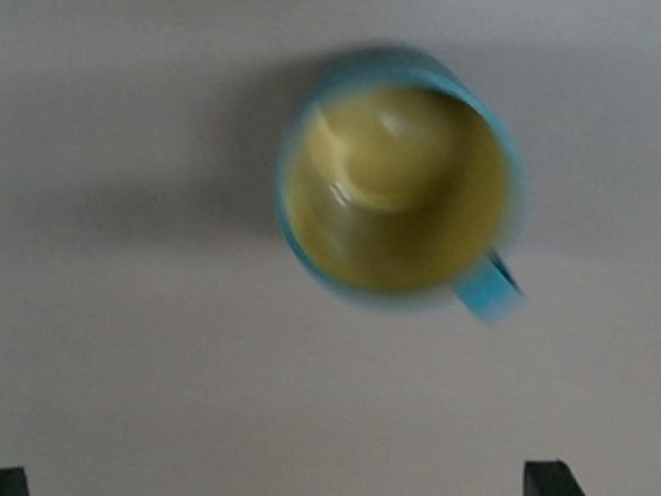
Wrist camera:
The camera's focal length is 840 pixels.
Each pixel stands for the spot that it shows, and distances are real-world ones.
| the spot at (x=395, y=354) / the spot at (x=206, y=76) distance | 15.6 cm. |
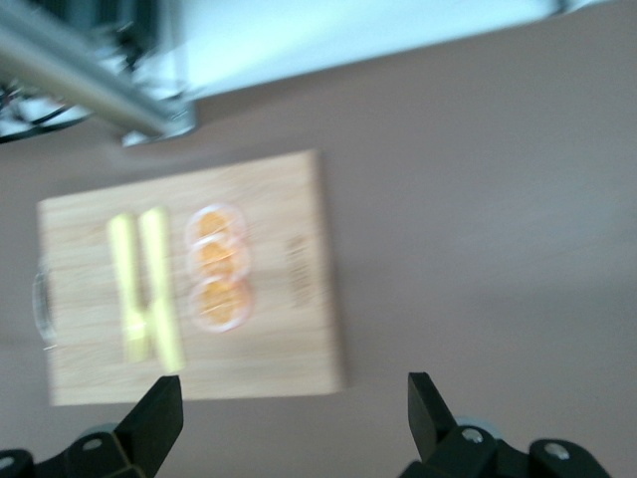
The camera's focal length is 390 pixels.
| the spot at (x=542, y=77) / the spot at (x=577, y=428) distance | 31.9 cm. |
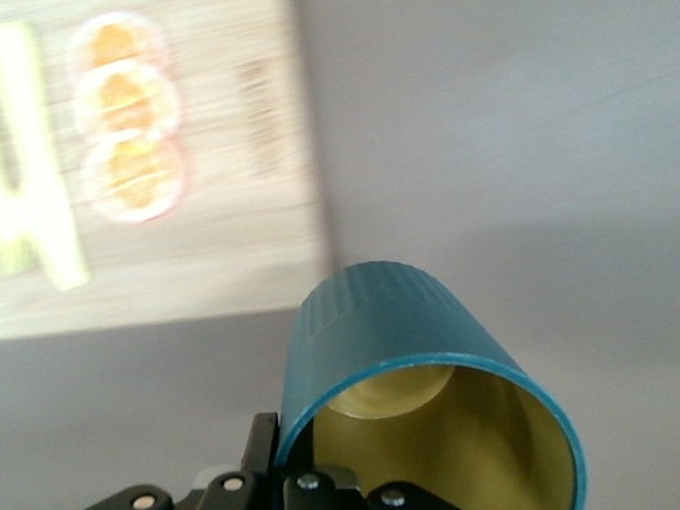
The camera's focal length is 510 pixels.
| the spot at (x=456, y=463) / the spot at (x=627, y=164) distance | 22.0 cm. |
